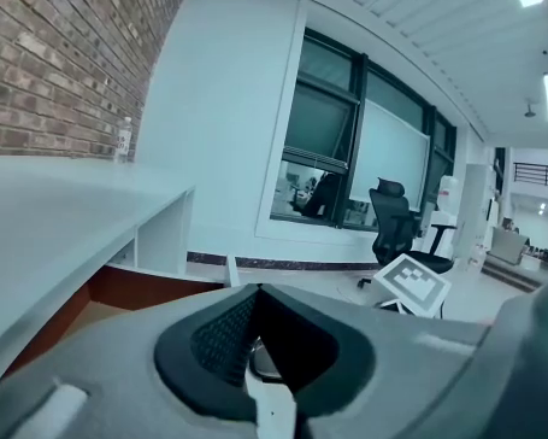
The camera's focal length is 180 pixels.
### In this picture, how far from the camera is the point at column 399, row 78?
Its depth is about 1.889 m.

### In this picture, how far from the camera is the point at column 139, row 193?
Its depth is about 0.248 m.

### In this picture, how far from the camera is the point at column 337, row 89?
Its depth is about 1.652 m.

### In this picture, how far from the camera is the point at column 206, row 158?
Its depth is about 1.267 m.

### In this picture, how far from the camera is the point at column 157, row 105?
Its depth is about 1.041 m.

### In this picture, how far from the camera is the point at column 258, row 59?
Its depth is about 1.159 m.

